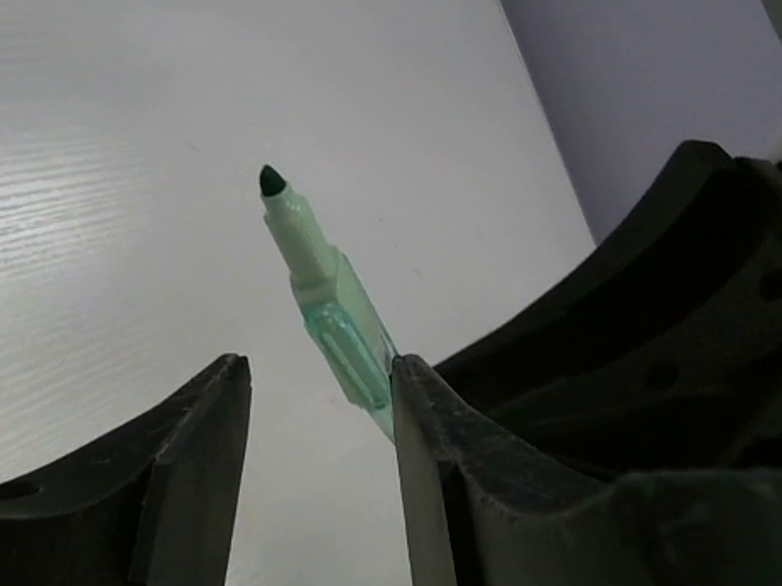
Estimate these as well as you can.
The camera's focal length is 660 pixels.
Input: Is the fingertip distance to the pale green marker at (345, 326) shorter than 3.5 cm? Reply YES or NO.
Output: YES
